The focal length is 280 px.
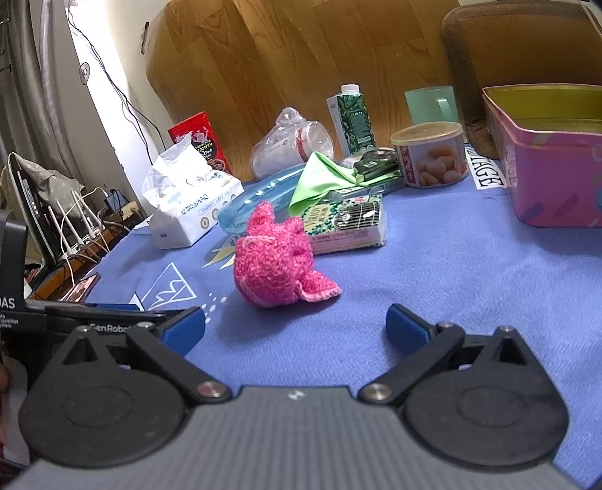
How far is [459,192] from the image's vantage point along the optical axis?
0.785ft

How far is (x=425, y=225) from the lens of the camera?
0.695ft

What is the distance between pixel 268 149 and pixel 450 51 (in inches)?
15.55

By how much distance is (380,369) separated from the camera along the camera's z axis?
0.405 feet

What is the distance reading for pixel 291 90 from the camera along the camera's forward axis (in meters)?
0.536

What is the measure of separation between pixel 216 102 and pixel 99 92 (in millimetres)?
439

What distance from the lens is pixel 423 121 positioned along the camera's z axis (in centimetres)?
35.9

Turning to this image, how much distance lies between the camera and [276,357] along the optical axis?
157mm

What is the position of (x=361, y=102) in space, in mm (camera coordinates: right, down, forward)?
(103, -208, 377)

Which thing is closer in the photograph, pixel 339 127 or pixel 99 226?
pixel 339 127

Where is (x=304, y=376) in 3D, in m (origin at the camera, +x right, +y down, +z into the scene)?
(0.006, 0.072, 0.137)

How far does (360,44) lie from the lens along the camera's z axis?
1.363ft

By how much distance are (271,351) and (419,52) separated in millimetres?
514

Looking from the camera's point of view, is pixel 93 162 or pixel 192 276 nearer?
pixel 192 276

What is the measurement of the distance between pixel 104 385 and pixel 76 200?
90.6 cm

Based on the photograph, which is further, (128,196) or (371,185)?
(128,196)

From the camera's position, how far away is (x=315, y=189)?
28.7 centimetres
